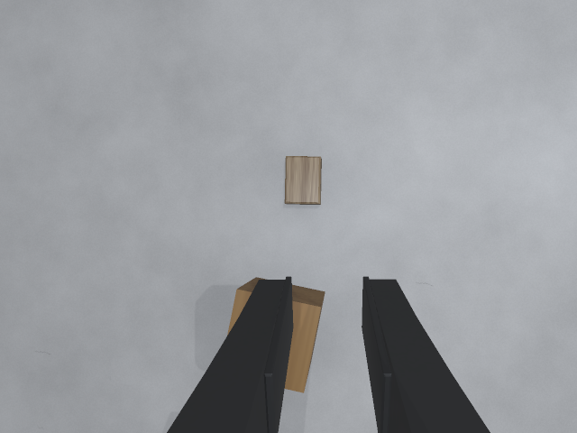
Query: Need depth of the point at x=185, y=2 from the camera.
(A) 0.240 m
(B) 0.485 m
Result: A
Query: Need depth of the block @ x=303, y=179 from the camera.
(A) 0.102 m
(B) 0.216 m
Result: B
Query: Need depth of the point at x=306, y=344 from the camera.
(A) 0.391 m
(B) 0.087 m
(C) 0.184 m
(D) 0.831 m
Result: C
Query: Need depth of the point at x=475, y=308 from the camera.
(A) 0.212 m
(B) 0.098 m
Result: A
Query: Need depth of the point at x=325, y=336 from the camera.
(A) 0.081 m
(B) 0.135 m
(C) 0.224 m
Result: C
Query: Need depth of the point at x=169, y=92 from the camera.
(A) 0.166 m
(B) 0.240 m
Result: B
